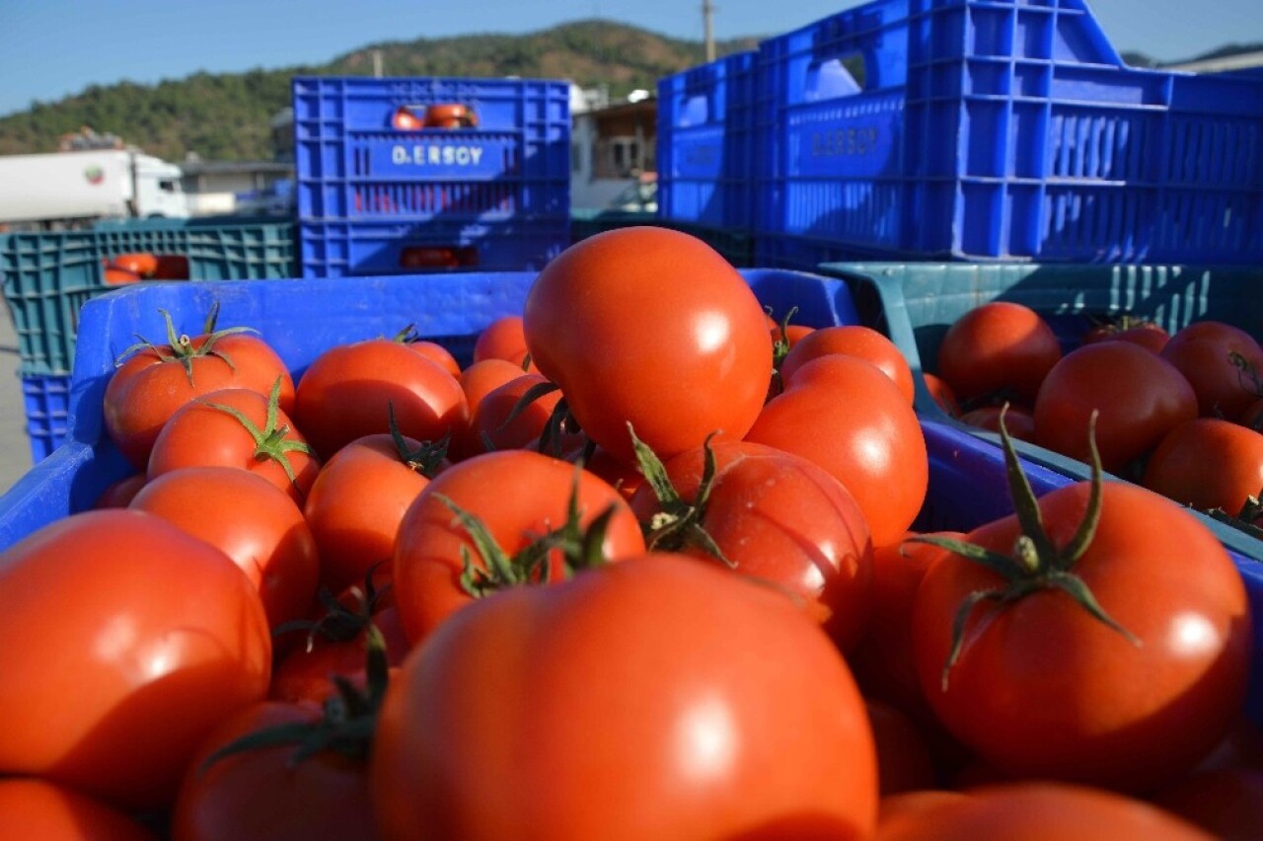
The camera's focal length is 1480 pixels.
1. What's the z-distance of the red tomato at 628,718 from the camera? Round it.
28 centimeters
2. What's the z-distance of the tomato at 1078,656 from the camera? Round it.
35 centimeters
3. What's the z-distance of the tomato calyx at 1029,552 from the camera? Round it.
37 centimeters
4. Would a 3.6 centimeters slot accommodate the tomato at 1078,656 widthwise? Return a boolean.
false
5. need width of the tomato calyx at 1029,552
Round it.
6 centimeters
